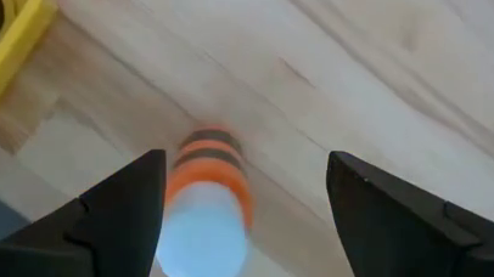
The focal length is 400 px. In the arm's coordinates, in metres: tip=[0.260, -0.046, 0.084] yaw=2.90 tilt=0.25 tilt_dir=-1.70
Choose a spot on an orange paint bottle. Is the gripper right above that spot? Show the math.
Orange paint bottle: at (205, 207)
Where the gripper would land: (236, 113)
Offset right in the picture ≈ -0.013 m
Offset up in the picture ≈ -0.015 m
Picture right, in the arm's axes = (cos(yaw), sin(yaw)) = (cos(2.90), sin(2.90)) = (-0.971, 0.239)
Picture up, in the arm's axes = (-sin(yaw), cos(yaw)) = (-0.239, -0.971)
Move = offset right · picture right + offset up · picture up = -0.013 · (-0.971, 0.239) + (-0.015) · (-0.239, -0.971) = (0.016, 0.011) m
New position = tip + move = (0.260, -0.046) + (0.016, 0.011) = (0.276, -0.035) m
Length of the move = √(0.016² + 0.011²) = 0.019 m
Lined up (within 0.02 m)? 0.019 < 0.02, so yes
